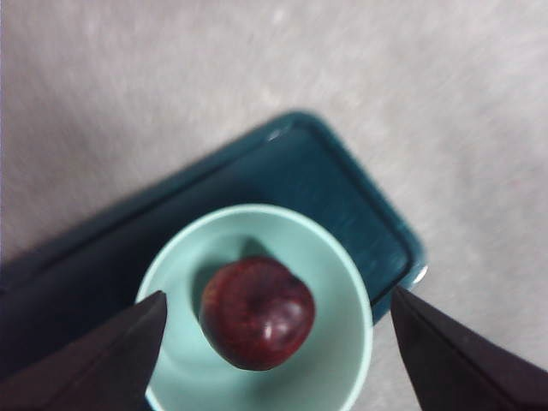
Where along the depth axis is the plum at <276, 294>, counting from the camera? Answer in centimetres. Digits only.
20.0
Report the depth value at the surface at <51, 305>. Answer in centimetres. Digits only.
21.9
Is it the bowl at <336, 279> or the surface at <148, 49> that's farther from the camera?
surface at <148, 49>
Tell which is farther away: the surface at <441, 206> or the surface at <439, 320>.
surface at <441, 206>
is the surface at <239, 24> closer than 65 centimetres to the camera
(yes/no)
Yes.
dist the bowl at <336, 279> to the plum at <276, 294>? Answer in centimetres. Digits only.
4.4
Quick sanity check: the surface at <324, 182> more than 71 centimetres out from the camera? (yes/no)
No.
